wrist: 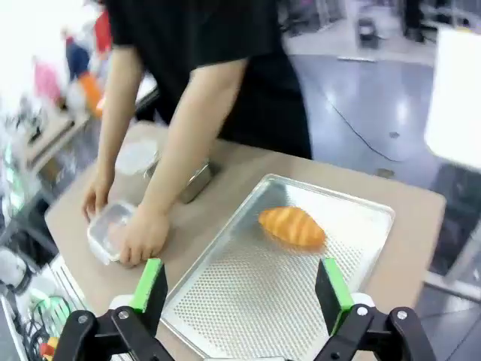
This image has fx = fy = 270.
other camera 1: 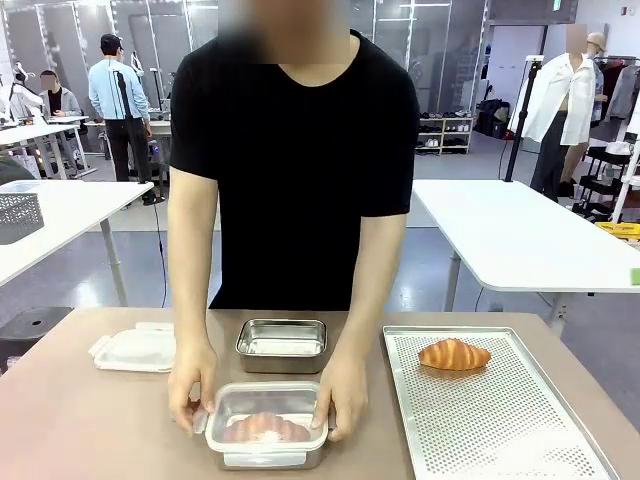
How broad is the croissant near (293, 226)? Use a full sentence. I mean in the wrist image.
From the image, the width of the croissant near (293, 226) is estimated at 66 mm.
